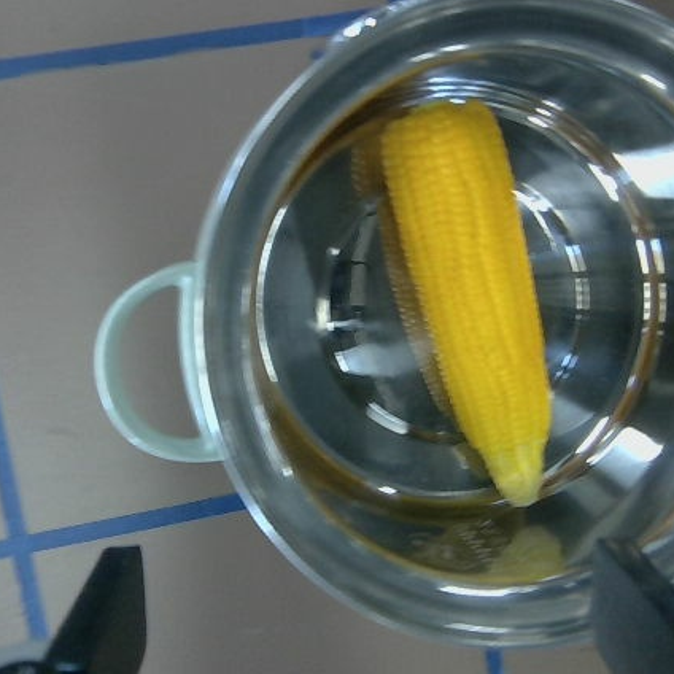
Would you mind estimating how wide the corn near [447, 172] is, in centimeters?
4.6

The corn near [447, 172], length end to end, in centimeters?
17.9

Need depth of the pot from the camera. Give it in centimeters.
30.4

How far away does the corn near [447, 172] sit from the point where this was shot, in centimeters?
29.4

